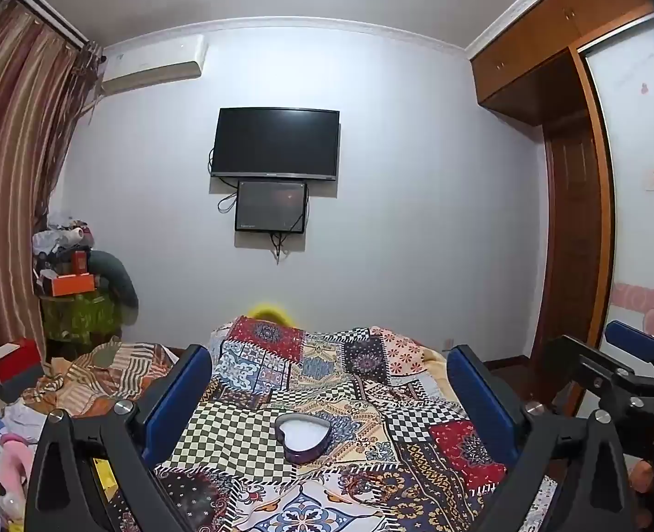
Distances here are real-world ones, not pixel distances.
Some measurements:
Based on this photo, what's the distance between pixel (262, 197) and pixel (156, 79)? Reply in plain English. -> Somewhere around 1.27 meters.
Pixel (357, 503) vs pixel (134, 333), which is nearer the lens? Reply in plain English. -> Pixel (357, 503) is closer.
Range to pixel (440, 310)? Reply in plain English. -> It's roughly 1.78 meters from the lens.
